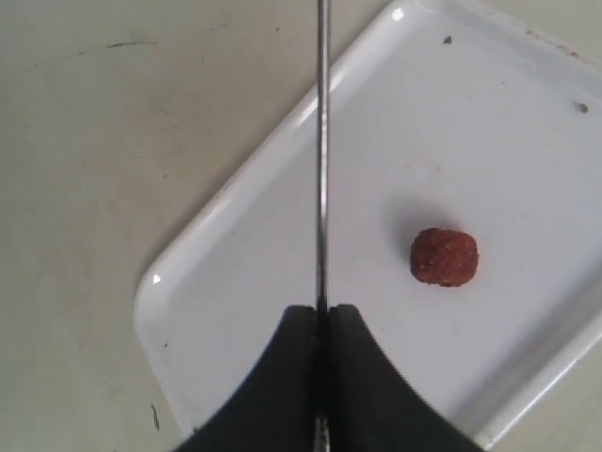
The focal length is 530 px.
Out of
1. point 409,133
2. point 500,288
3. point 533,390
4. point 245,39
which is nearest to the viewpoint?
point 533,390

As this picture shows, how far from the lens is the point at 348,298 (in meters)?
0.260

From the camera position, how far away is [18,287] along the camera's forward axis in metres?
0.400

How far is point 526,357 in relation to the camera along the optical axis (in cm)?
21.3

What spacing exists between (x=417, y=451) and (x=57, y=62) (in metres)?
0.507

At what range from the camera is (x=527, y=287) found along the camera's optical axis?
22.0 centimetres

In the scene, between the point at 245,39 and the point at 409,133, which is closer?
the point at 409,133

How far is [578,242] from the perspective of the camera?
8.49 inches

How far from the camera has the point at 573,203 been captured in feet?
0.725

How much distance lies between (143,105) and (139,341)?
17.6 centimetres

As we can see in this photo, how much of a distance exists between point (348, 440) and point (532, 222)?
7.24 inches

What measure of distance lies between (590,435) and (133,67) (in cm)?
38.2

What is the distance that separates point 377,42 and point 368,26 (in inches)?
0.46

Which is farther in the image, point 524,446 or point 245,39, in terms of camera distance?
point 245,39

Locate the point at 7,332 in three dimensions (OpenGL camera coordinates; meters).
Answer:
(-0.206, -0.074, -0.390)

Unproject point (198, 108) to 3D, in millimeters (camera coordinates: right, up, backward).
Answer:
(-70, 80, -365)

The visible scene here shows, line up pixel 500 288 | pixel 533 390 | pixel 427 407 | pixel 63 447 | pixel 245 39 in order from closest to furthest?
pixel 427 407 < pixel 533 390 < pixel 500 288 < pixel 63 447 < pixel 245 39

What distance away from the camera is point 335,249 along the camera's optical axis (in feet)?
0.891

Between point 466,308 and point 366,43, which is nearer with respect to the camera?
point 466,308

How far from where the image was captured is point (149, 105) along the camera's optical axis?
0.394 meters

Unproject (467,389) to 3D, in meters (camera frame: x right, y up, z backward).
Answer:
(0.068, -0.066, -0.221)

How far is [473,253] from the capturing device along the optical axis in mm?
223

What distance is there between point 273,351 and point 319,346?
0.035 ft
